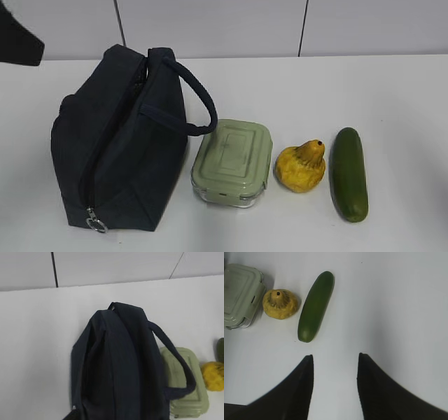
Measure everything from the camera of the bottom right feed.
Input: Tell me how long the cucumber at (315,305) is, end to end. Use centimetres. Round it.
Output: approx. 18cm
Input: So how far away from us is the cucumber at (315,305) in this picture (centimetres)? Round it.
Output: approx. 37cm
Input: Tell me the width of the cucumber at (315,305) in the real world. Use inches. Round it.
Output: approx. 2in
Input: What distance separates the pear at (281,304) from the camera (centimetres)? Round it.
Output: approx. 36cm
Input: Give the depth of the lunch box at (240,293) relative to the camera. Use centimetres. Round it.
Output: approx. 38cm
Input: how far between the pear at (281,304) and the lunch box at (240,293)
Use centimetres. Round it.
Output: approx. 10cm
